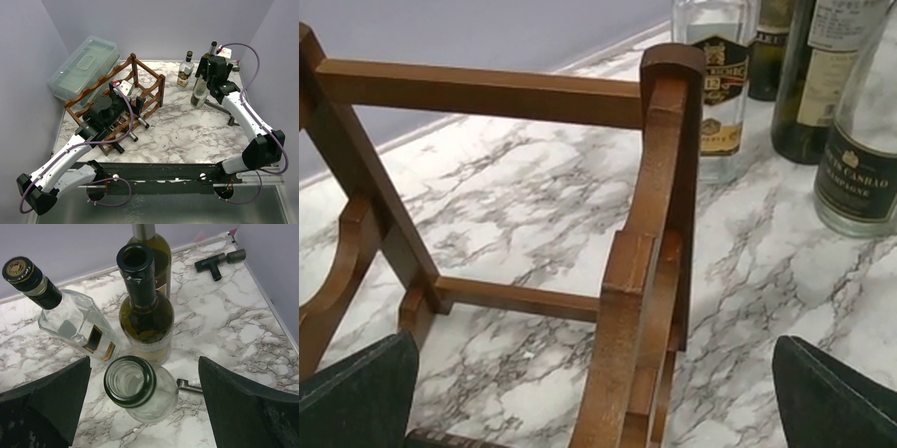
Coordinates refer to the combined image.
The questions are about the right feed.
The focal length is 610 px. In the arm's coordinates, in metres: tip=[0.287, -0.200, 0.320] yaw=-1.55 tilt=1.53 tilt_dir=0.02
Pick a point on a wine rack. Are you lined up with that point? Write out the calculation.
Wine rack: at (640, 282)
Going straight down, the gripper lands at: (610, 441)
Offset right in the picture: about 0.011 m
Offset up in the picture: about 0.052 m
Picture right, in the arm's axes = (cos(yaw), sin(yaw)) = (cos(-1.55), sin(-1.55)) = (0.021, -1.000)
Picture up, in the arm's axes = (-sin(yaw), cos(yaw)) = (1.000, 0.021)
Move = offset right * picture right + offset up * picture up = 0.011 * (0.021, -1.000) + 0.052 * (1.000, 0.021) = (0.052, -0.010) m
Goal = tip + move = (0.287, -0.200) + (0.052, -0.010) = (0.339, -0.210) m
Distance to move = sqrt(0.052^2 + (-0.010)^2) = 0.053 m
Lined up (within 0.02 m)? 0.053 >= 0.02, so no
